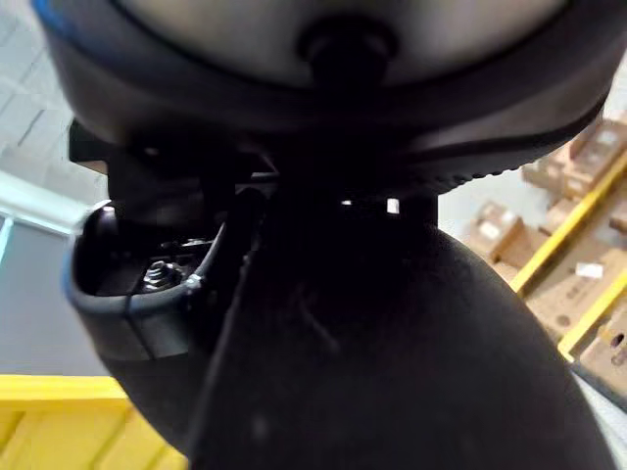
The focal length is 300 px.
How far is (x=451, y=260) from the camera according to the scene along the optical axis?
0.239 feet

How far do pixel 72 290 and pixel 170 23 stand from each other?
59mm

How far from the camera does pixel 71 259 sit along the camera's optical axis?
0.071m

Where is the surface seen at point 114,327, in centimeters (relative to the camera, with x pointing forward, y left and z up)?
(6.2, 4.3, -1.9)

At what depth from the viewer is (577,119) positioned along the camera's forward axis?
0.062 m

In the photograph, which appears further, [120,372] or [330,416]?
[120,372]

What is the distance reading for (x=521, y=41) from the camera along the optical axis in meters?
0.048

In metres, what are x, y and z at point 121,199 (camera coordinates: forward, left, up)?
(0.071, 0.047, 0.010)

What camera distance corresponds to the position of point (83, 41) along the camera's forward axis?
0.046 metres

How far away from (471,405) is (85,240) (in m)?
0.093

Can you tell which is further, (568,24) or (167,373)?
(167,373)

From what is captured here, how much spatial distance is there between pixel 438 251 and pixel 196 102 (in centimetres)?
6.2

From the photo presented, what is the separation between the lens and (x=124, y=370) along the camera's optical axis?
2.78 inches

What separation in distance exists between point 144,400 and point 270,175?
0.064 meters

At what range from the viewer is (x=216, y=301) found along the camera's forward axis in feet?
0.213

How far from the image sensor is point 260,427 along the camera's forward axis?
0.042m

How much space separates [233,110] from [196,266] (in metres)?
0.038

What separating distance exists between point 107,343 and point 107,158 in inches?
1.63

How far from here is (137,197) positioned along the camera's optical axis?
0.069 meters

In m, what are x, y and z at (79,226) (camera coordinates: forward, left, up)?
(0.078, 0.063, 0.003)
